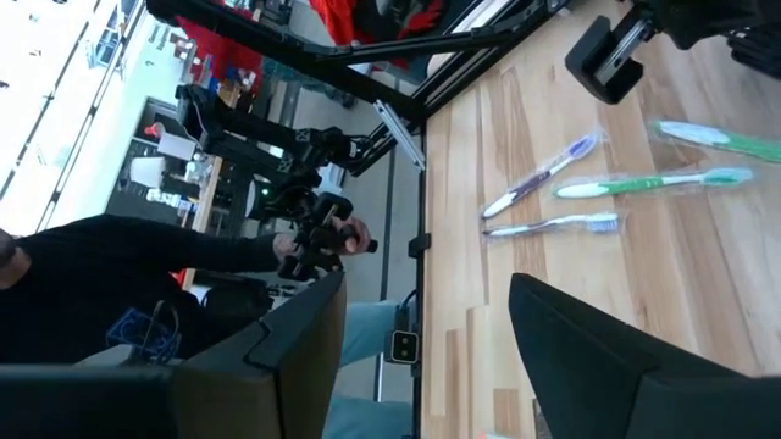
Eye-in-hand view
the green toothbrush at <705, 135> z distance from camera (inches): 13.5
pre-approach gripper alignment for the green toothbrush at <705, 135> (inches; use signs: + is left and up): -10.4, 0.2
